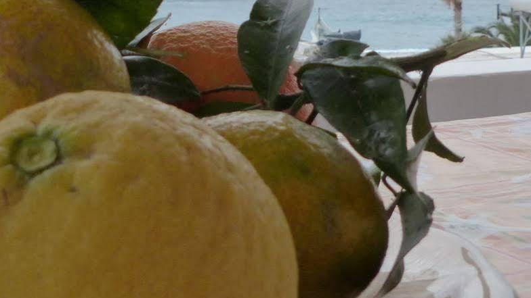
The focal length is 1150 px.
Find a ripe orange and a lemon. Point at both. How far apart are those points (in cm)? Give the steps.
Ripe orange: pixel (212, 61), depth ≈ 34.7 cm
Lemon: pixel (113, 249), depth ≈ 20.9 cm
Offset across the image ≈ 3.6 cm
Depth offset = 34.7 − 20.9 = 13.8 cm
Straight-line distance = √(offset across the image² + depth offset²) = √(3.6² + 13.8²) = 14.3 cm
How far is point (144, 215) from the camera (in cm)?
21.2
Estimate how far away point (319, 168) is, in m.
0.28
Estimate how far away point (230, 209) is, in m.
0.22
